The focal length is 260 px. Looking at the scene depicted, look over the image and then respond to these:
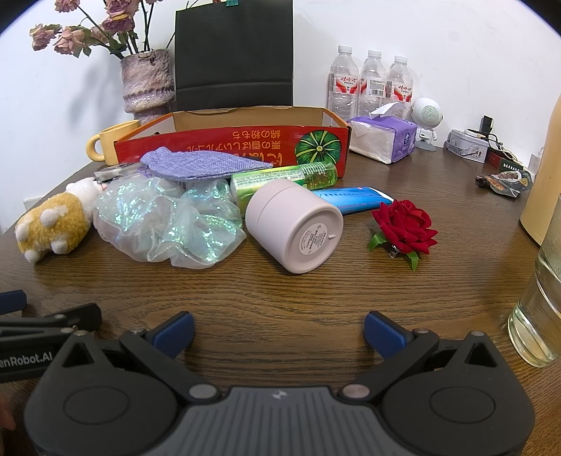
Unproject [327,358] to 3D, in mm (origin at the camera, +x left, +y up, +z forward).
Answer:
(-26, -60, 139)

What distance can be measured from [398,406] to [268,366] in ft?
0.330

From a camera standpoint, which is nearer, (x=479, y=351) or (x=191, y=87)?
(x=479, y=351)

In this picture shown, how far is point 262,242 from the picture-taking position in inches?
7.33

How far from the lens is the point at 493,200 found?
0.332 metres

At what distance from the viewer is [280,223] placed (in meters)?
0.168

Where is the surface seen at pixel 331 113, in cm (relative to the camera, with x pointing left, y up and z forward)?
(-8.8, 24.6, 41.1)

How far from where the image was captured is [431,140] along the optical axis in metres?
0.548

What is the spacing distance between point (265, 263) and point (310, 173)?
0.439 ft

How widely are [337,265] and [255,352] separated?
9.7cm

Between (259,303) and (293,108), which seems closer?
(259,303)

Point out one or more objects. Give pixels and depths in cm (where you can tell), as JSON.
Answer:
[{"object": "blue tube", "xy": [351, 198], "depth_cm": 25.8}, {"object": "red rose clip", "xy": [403, 226], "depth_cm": 20.2}, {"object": "green spray bottle", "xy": [285, 174]}, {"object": "pink round case", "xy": [295, 228], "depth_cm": 16.0}, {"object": "red cardboard box", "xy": [245, 144], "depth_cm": 31.1}]

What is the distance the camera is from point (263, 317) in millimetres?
163

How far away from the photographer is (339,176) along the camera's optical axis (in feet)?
1.114

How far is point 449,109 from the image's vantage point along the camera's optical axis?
1.738ft

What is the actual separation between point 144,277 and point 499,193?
22.18 inches

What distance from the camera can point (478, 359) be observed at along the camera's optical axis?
66 mm

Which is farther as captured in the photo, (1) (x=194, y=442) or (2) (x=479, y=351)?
(2) (x=479, y=351)
